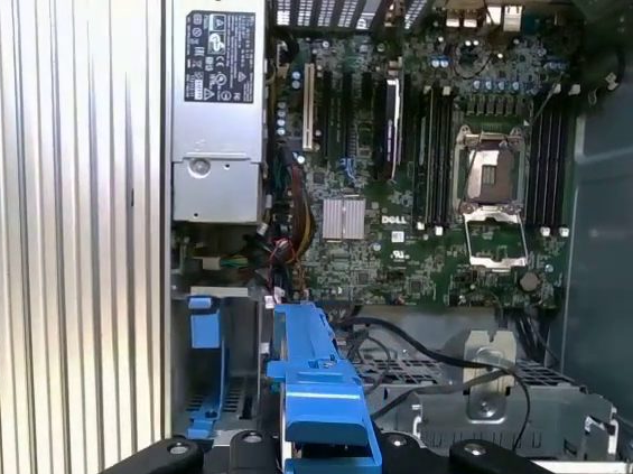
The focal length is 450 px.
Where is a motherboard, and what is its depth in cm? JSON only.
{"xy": [429, 139], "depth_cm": 47.4}
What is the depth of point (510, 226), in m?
0.49
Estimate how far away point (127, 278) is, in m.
0.52
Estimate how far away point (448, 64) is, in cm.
46.8
